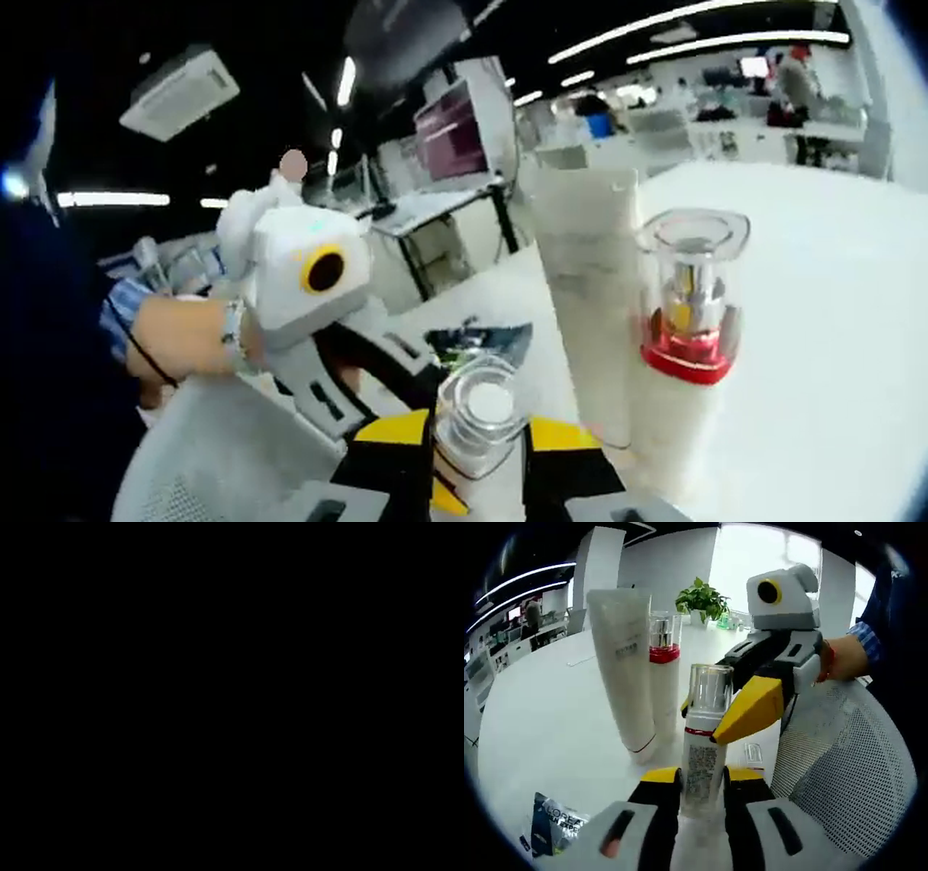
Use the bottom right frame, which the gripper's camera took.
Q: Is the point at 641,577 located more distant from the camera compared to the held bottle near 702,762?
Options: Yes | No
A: Yes
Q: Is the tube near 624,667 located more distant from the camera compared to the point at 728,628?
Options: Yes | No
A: No
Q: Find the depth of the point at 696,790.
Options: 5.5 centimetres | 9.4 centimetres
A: 9.4 centimetres
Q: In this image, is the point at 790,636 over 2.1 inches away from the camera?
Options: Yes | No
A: Yes
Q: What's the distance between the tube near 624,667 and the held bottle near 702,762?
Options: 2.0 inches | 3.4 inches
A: 3.4 inches
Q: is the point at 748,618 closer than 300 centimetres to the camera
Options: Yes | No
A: Yes
